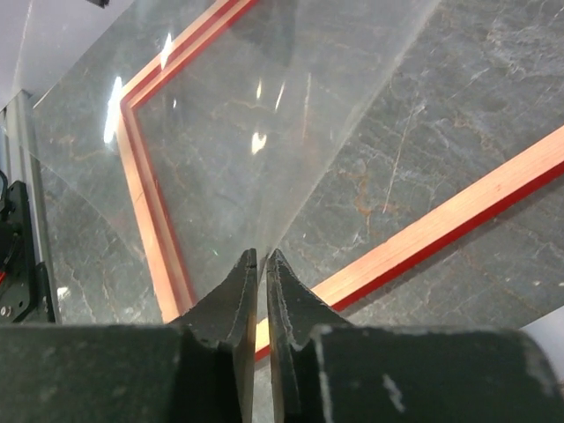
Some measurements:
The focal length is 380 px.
> Check which of the point at <252, 218> and the point at <68, 139> is farther from the camera.
The point at <68, 139>
> Could you estimate how far the point at <144, 165> is from the camera? Use mm. Roughly is fine.
373 mm
> Looking at this photo, what's the depth of the point at <510, 312>? Use mm. Roughly is fine.
203 mm
> Tell me which of the point at <233, 222> and the point at <401, 194> is more distant from the lens.
The point at <233, 222>
